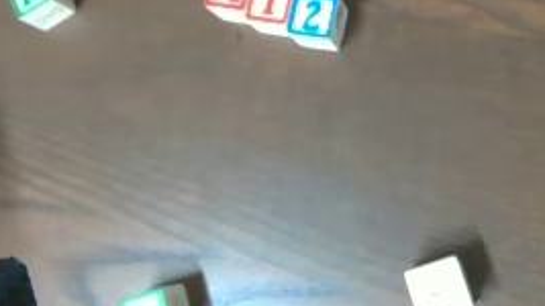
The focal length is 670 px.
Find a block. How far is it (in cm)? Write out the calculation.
Position in the image: (437, 280)
Edges: (413, 299), (466, 282)
Span in the image = sqrt((466 - 413)**2 + (299 - 282)**2) = 56 px
Actual span ~ 3.0 cm
Depth = focal length * actual span / span in the image = 670 * 3.0 / 56 = 35.9 cm
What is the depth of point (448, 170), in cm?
40.6
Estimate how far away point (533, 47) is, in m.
0.411
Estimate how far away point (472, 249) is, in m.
0.391
